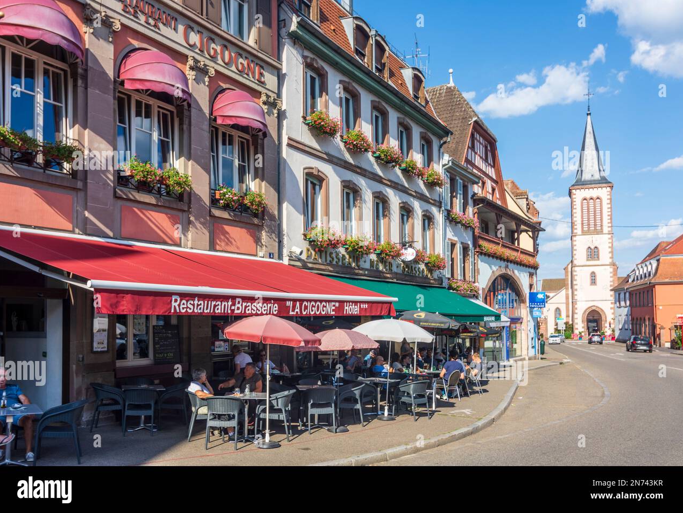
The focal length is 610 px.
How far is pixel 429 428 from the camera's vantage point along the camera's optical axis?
41.2 feet

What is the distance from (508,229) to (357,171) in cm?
2422

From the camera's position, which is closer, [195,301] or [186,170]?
[195,301]

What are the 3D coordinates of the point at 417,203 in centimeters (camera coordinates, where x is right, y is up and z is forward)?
(330, 229, 2630)

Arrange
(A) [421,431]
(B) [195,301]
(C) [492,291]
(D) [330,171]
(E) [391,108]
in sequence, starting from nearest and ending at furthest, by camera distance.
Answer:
(B) [195,301] → (A) [421,431] → (D) [330,171] → (E) [391,108] → (C) [492,291]

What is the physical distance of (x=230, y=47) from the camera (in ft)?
50.3

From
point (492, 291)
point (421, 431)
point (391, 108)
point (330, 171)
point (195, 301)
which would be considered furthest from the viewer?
point (492, 291)

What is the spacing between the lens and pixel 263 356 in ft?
49.0

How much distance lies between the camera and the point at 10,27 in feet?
31.7

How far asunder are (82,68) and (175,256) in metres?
3.98

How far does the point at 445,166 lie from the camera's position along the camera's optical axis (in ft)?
96.0

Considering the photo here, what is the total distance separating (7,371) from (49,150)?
12.9 feet

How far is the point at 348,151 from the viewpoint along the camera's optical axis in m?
20.7

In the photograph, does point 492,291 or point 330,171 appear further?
point 492,291

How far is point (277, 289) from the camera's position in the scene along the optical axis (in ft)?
40.1

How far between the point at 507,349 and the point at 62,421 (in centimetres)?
3297

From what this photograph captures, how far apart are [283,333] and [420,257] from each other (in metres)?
15.5

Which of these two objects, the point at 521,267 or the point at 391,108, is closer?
the point at 391,108

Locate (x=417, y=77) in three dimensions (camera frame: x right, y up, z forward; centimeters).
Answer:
(346, 816, 2774)

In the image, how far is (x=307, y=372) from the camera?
653 inches

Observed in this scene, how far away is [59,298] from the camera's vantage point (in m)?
10.9

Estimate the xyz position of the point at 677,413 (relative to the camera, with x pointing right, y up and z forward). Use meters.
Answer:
(8.16, -3.81, 14.81)

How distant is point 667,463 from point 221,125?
11731 mm
